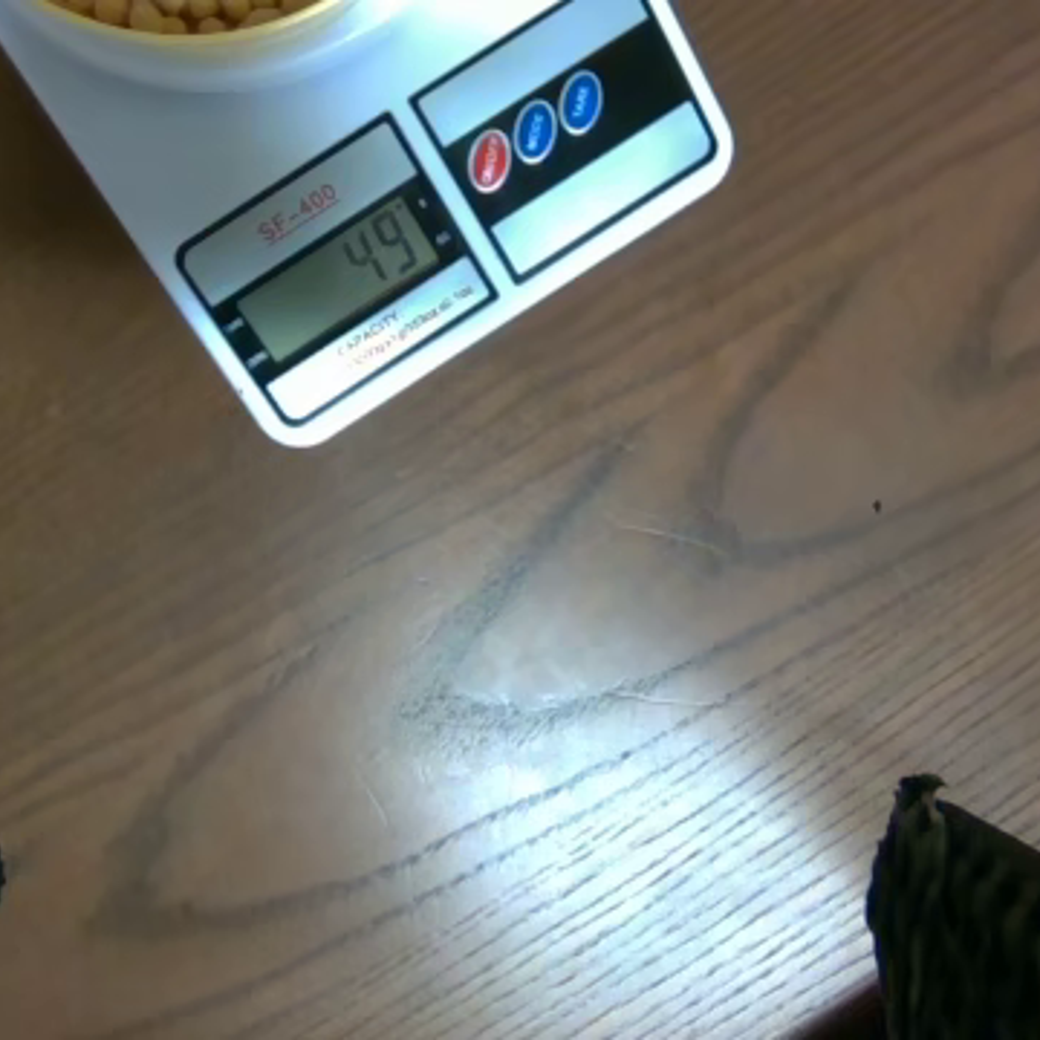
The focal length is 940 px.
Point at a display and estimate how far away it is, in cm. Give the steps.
Position in the image: (368, 261)
Endpoints: (258, 333), (417, 229)
Apparent span = √((417 − 258)² + (333 − 229)²) = 190 px
Actual span ≈ 5.0 cm
Depth = focal length × actual span ÷ apparent span = 940 × 5.0 ÷ 190 = 24.7 cm
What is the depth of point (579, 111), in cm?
24.6
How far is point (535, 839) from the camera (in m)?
0.288
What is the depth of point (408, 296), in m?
0.250
